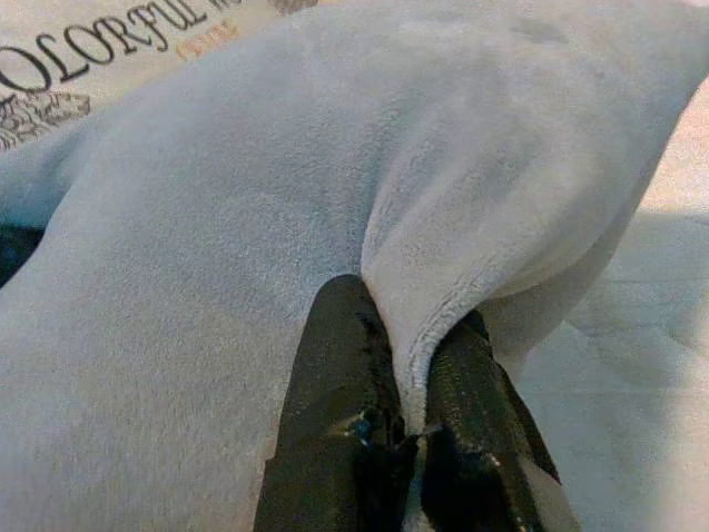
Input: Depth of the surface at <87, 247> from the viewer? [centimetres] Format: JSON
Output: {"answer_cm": 10.4}
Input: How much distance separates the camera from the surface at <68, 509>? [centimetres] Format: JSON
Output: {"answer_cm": 7.0}
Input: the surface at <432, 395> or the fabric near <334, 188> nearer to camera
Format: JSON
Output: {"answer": "surface at <432, 395>"}
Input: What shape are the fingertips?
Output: Rounded and tapered
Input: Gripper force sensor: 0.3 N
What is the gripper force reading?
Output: 0.3 N
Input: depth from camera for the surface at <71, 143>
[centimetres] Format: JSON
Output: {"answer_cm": 13.4}
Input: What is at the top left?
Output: It is a cream-coloured surface printed with dark lettering and a drawing.
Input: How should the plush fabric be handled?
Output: Pinch a fold and lift gently
